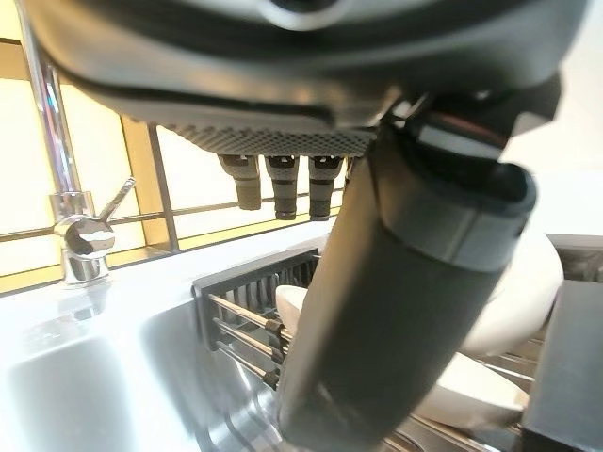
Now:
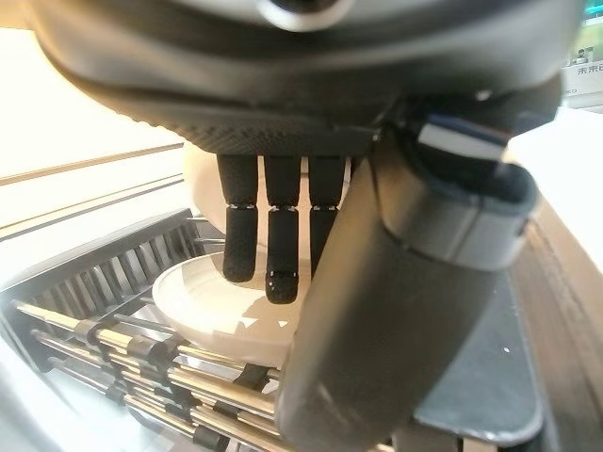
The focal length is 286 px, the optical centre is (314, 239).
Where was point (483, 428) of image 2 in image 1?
[590, 445]
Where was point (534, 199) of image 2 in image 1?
on the gripper
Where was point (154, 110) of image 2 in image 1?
on the gripper
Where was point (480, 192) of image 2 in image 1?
on the gripper
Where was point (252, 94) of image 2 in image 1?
on the gripper
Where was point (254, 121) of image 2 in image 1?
on the gripper
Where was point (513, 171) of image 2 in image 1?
on the gripper
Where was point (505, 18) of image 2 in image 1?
on the gripper
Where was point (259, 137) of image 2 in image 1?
on the gripper
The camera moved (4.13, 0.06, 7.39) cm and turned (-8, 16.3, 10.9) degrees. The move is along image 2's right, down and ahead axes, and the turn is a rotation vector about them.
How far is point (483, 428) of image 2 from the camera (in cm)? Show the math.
Same point in image 1: (590, 445)
Lens distortion: too large to triangulate
Estimated depth ≈ 6.1 cm
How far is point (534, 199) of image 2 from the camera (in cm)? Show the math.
Same point in image 1: it moves with the camera, so can't triangulate
Estimated depth ≈ 5.0 cm
